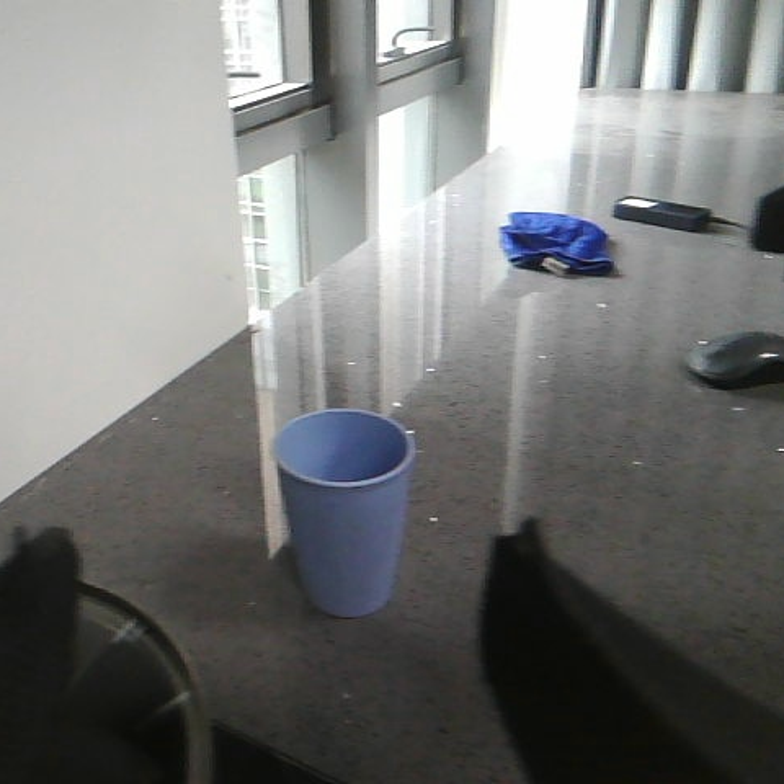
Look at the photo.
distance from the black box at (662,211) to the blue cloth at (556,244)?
23.4cm
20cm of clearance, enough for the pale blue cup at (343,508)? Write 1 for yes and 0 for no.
1
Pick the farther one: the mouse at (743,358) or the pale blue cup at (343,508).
the mouse
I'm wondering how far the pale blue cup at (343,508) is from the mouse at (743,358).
47.3cm
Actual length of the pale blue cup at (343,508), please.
12.4cm
